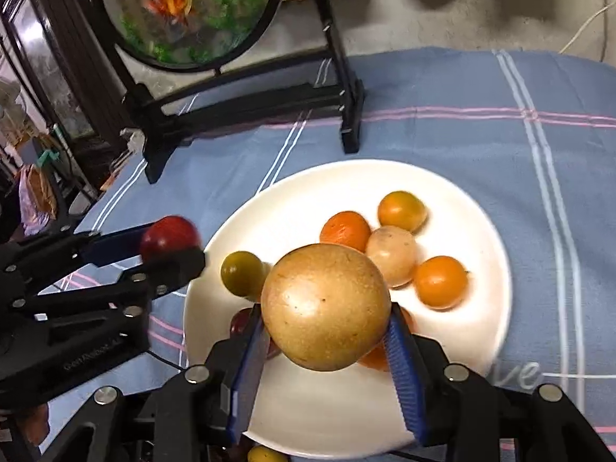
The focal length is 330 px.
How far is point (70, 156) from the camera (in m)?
1.437
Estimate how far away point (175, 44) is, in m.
0.364
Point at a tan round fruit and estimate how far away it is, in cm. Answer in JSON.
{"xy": [325, 295], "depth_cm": 9.9}
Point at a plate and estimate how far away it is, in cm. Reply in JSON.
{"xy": [328, 415], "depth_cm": 19.5}
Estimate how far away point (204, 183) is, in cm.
41.8
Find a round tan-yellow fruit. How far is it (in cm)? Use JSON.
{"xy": [263, 461], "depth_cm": 17.3}
